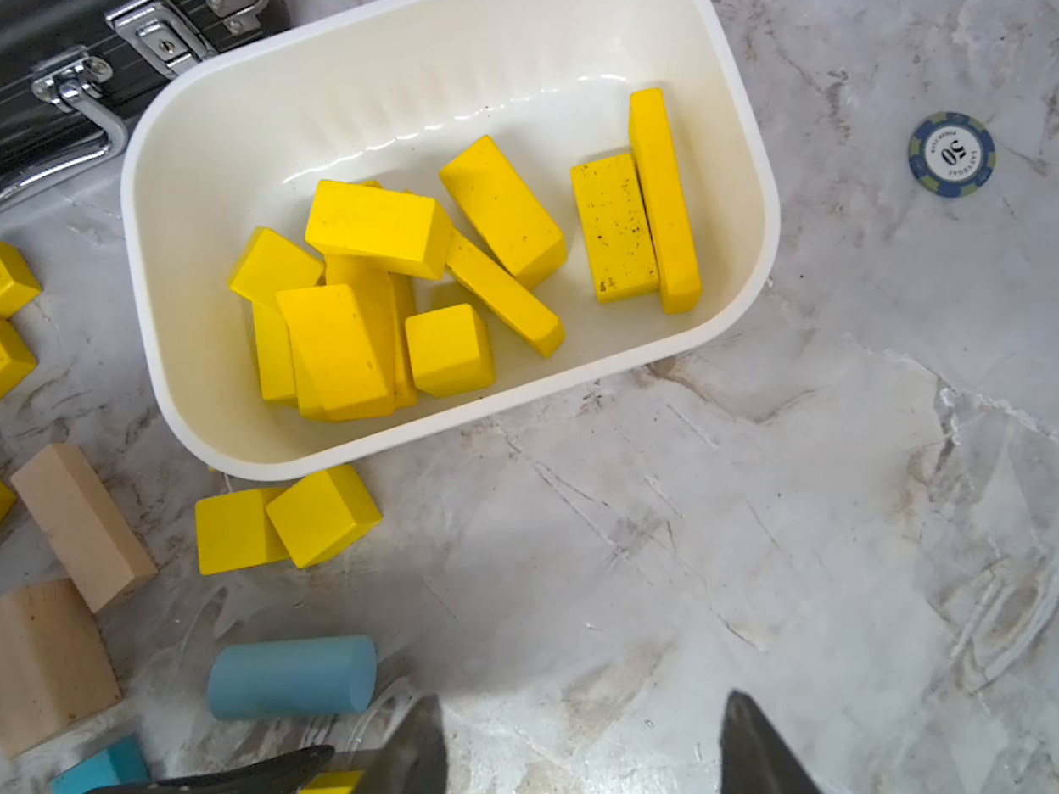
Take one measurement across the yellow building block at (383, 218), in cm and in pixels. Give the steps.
Actual size ≈ 2.8 cm
Edges: (374, 265), (389, 191)
Size in the image = √((389 - 374)² + (265 - 191)²) = 76 px
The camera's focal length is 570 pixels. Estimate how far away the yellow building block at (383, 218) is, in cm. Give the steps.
Depth = focal length × actual size / size in the image = 570 × 2.8 / 76 = 21.0 cm
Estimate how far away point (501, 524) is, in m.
0.27
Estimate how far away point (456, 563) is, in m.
0.27
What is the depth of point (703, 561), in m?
0.26
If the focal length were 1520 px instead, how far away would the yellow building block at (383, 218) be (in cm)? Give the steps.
Depth = focal length × actual size / size in the image = 1520 × 2.8 / 76 = 56.0 cm
